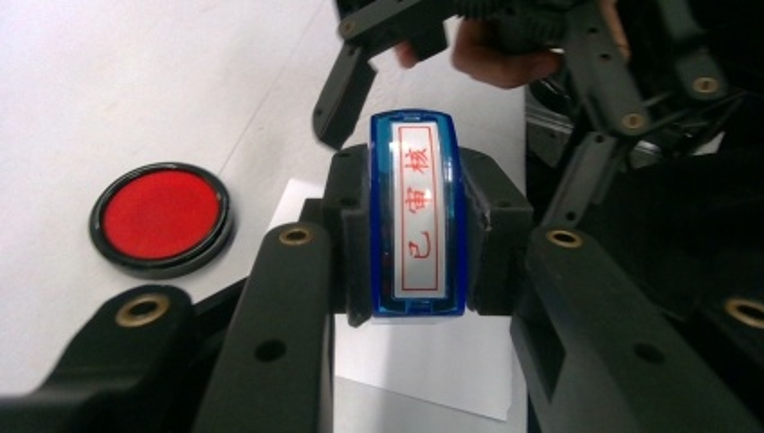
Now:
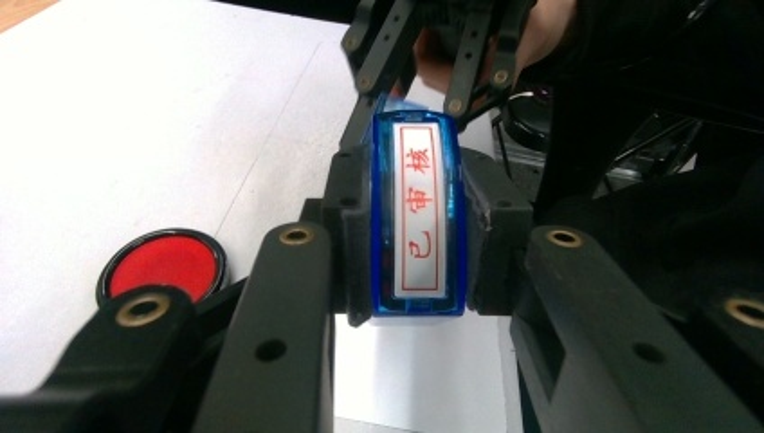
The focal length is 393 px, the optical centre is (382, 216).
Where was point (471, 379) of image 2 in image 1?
[478, 350]
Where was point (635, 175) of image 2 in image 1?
[657, 151]
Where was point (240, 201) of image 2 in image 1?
[248, 138]
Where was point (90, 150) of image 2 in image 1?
[86, 66]
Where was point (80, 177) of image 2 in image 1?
[73, 96]
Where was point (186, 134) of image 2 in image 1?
[192, 58]
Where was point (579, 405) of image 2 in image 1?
on the gripper
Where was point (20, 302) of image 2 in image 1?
[8, 226]
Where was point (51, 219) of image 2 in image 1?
[41, 139]
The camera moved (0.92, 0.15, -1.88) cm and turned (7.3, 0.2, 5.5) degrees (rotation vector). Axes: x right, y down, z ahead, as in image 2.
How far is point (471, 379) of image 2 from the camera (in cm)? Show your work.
In image 1: (478, 350)
Lens distortion: small
Without the rotation = (478, 350) rotated by (-7.3, -0.2, -5.5) degrees = (497, 398)
Parallax in x = 497 - 471 = 26 px
Pixels from centre = 497 - 382 = 115 px
Depth = (focal length * move right - pixels from centre * move ahead) / parallax = (393 * 0.92 - 115 * (-1.88)) / 26 = (361.56 - (-216.2)) / 26 = 577.76 / 26 = 22.2 cm
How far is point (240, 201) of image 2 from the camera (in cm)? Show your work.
In image 1: (248, 138)
Lens distortion: small
Without the rotation = (248, 138) rotated by (-7.3, -0.2, -5.5) degrees = (244, 202)
Parallax in x = 244 - 240 = 4 px, too small to triangulate
Estimated depth: about 28.3 cm
